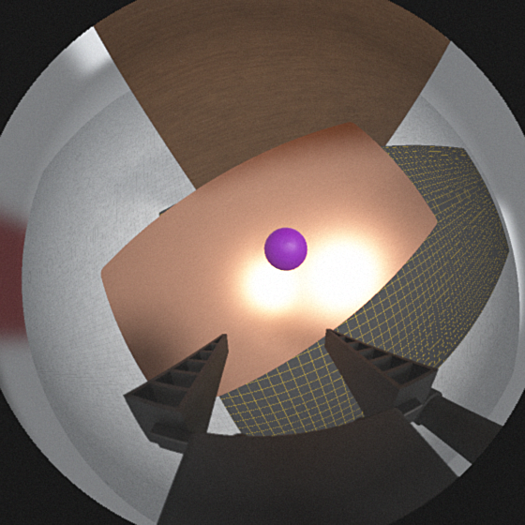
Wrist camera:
<question>To center the ball on the gripper's axis, what sideways and vertical motion is required? No need to be exact.</question>
<answer>Right: 1 in, up: 3 in.</answer>
<question>Along the line the hand is pointing, how far ahead of the fingertips does the ball lie? No need to be exact.</question>
<answer>3 in.</answer>
<question>alignment move for pixel (x=290, y=175)? No need to be exact.</question>
<answer>Right: 2 in, up: 8 in.</answer>
<question>Distance from the jaw tips to pixel (x=245, y=308) along the approach axis? No need to be exact.</question>
<answer>5 in.</answer>
<question>From the tips of the fingers, how far forward along the approach axis is pixel (x=290, y=175)? No need to be exact.</question>
<answer>7 in.</answer>
